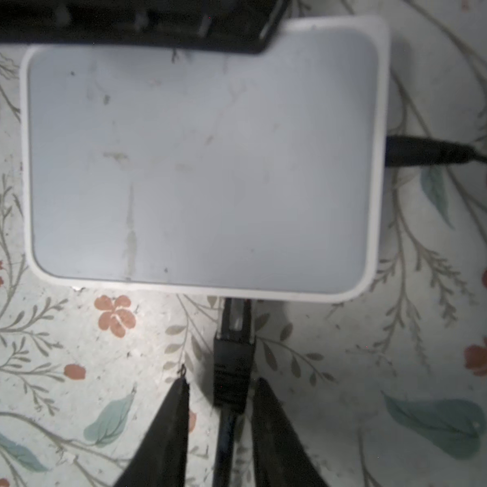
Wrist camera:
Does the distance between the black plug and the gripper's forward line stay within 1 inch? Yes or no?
yes
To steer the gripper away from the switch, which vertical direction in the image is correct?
down
